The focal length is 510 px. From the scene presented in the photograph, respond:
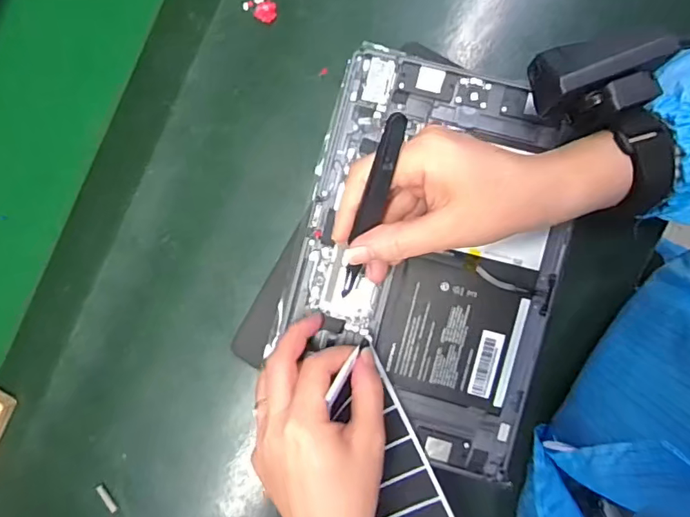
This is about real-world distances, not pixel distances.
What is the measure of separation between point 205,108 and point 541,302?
10.58 inches

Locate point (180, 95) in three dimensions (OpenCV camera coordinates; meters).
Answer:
(-0.120, -0.119, 0.373)

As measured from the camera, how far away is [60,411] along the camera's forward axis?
38.2 centimetres

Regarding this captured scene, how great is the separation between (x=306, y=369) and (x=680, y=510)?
0.19 metres

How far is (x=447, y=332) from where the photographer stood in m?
0.34

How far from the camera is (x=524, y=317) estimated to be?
335 mm

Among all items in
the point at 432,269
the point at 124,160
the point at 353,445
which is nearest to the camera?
the point at 353,445

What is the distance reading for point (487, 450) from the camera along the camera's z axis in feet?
1.10

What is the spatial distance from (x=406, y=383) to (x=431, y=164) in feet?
0.52

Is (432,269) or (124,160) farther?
(124,160)

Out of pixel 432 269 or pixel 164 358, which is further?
pixel 164 358

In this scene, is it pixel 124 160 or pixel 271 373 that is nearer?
pixel 271 373

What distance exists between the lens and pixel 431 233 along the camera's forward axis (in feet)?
0.84

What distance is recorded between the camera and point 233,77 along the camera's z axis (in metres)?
0.37

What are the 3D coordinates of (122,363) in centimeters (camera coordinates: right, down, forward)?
(-16.6, 7.9, 38.1)

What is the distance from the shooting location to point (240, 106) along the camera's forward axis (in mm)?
370

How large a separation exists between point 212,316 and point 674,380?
0.945ft

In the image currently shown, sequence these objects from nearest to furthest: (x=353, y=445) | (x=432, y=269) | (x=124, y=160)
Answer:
(x=353, y=445) < (x=432, y=269) < (x=124, y=160)

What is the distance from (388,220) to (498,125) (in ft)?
0.36

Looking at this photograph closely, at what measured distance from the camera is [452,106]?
339 mm

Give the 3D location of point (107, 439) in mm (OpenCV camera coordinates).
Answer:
(-178, 135, 382)

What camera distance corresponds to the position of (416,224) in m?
0.26

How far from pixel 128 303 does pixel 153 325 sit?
0.03m
